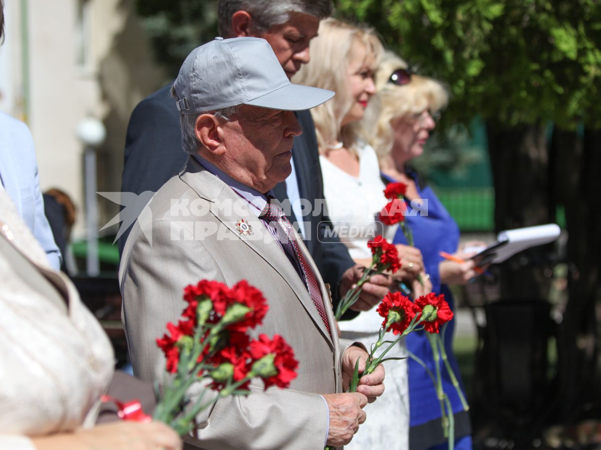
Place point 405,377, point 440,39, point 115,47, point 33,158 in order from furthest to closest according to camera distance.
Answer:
point 115,47, point 440,39, point 405,377, point 33,158

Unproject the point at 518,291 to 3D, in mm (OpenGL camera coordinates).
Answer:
(1668, -509, -6558)

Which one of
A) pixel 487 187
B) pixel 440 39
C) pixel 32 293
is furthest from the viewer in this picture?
pixel 487 187

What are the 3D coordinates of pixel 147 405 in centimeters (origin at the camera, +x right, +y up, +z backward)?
(-25, -30, -139)

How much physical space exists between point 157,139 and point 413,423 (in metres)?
1.66

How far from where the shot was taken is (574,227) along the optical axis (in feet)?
20.6

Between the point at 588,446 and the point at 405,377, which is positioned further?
the point at 588,446

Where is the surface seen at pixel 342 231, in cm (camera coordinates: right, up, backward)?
(16, -2, -330)

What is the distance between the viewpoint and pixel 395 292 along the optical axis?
2.49 m

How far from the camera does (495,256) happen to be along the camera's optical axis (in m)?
3.60

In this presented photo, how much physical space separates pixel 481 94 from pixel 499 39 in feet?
1.05

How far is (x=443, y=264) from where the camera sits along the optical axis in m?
3.64

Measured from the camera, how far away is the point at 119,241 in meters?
2.64

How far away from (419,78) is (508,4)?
715mm

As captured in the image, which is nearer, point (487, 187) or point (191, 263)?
point (191, 263)

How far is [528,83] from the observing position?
14.2 ft

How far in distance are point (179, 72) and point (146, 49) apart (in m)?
17.9

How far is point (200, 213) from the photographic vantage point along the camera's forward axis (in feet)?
6.66

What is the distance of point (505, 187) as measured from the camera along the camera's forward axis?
21.8 feet

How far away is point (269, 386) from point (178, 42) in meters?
13.9

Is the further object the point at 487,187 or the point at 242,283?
the point at 487,187

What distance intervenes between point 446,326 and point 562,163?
299 centimetres

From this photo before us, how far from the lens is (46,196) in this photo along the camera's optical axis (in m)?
4.07
